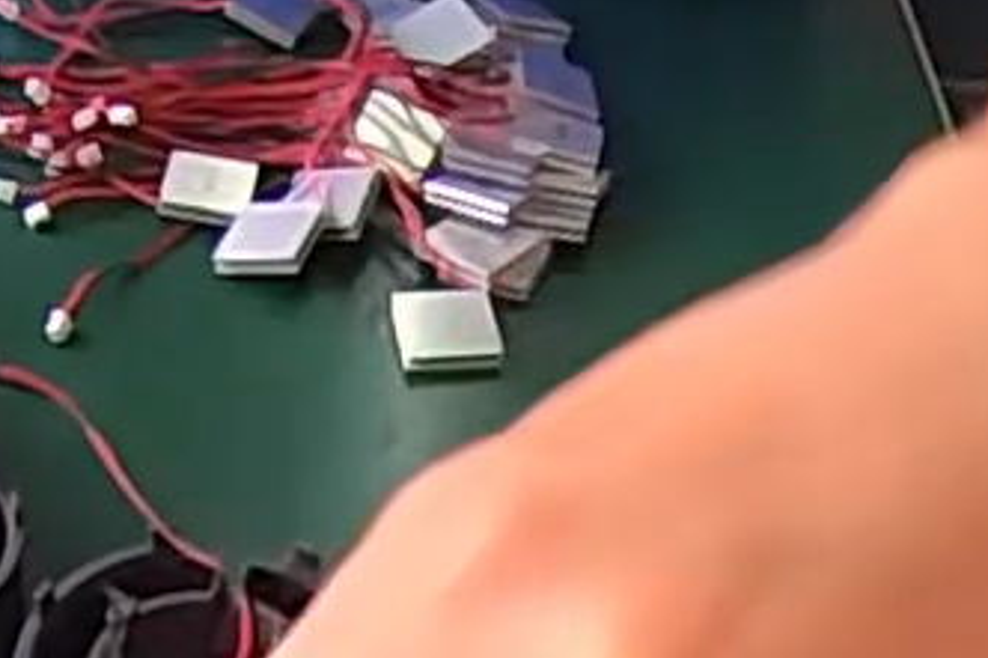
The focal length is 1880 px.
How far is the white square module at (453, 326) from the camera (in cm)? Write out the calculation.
Edges: (392, 330), (501, 330)
Real size ≈ 2.3 cm
Size in the image = 501 − 392 = 109 px
Depth = focal length × real size ÷ size in the image = 1880 × 2.3 ÷ 109 = 39.7 cm
